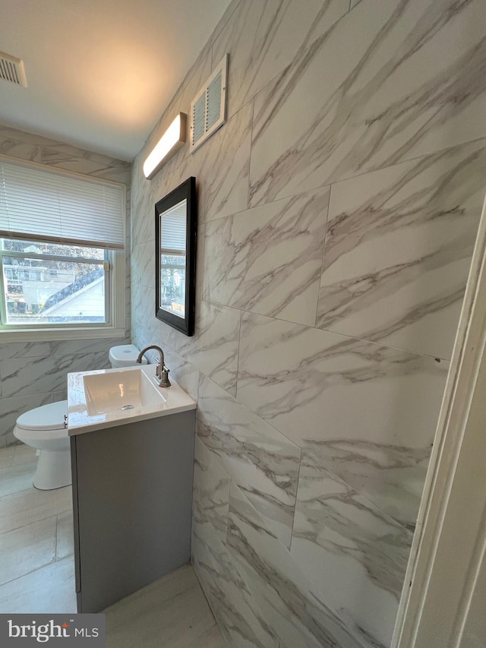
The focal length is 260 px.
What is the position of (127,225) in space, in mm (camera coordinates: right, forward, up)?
(-1065, 2379, 908)

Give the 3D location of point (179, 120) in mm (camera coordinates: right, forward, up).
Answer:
(-307, 1252, 985)

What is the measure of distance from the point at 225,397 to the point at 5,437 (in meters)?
2.26

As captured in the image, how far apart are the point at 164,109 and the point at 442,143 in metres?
1.71

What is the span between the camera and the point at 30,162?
1.96 meters

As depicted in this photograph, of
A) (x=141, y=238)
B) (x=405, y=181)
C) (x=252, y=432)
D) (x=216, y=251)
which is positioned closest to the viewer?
(x=405, y=181)

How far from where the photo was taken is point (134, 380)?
164 cm

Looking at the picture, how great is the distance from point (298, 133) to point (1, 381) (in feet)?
8.83

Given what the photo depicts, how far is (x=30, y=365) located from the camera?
2.16m

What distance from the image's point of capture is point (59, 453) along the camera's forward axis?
5.83 feet

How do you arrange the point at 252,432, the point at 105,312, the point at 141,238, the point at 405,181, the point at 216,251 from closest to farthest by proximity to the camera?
1. the point at 405,181
2. the point at 252,432
3. the point at 216,251
4. the point at 141,238
5. the point at 105,312

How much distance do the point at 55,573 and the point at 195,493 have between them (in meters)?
0.78

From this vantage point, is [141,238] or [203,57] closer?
[203,57]

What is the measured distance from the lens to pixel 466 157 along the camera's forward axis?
39 centimetres

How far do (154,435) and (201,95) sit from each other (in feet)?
4.98

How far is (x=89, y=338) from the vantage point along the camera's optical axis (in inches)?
93.3

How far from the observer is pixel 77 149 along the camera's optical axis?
6.91ft

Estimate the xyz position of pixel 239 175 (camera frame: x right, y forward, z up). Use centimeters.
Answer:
(-1, 90, 52)

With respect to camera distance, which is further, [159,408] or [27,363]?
[27,363]

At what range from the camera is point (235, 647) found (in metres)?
1.02

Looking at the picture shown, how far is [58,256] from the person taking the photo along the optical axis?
2.15 meters

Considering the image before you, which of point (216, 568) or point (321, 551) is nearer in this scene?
point (321, 551)

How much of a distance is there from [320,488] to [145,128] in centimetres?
225
